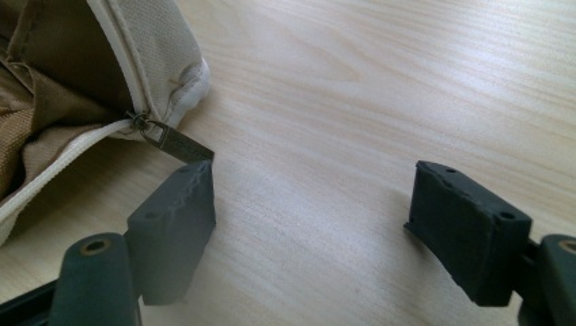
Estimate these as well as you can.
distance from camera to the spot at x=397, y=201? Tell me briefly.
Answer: The spot at x=397, y=201 sits 4.6in from the camera.
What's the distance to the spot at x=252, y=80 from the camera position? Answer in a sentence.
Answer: The camera's distance to the spot at x=252, y=80 comes out to 5.9in.
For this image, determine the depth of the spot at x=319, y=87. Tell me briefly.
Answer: The spot at x=319, y=87 is at a depth of 5.8in.
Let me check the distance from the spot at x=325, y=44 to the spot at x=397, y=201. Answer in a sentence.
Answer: The segment joining the spot at x=325, y=44 and the spot at x=397, y=201 has a length of 3.7in.
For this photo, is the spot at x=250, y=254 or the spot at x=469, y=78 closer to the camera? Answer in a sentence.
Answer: Of the spot at x=250, y=254 and the spot at x=469, y=78, the camera is closer to the spot at x=250, y=254.
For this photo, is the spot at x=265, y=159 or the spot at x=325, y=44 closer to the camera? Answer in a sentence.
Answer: Between the spot at x=265, y=159 and the spot at x=325, y=44, the one closer to the camera is the spot at x=265, y=159.
